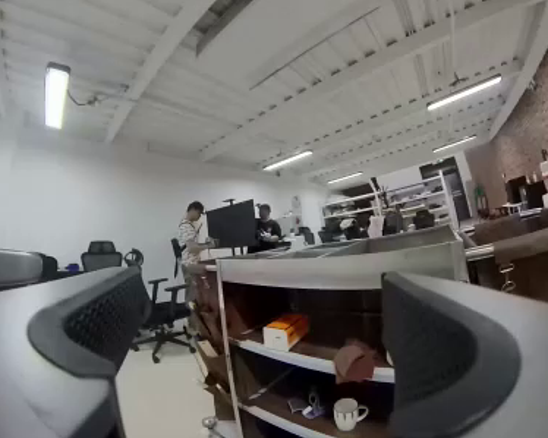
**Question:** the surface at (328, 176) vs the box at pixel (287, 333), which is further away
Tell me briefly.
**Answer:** That would be the surface at (328, 176).

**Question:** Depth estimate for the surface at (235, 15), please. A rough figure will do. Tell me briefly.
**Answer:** Its depth is about 1.1 m.

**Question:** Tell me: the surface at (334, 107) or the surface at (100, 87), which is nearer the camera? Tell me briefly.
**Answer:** That's the surface at (100, 87).

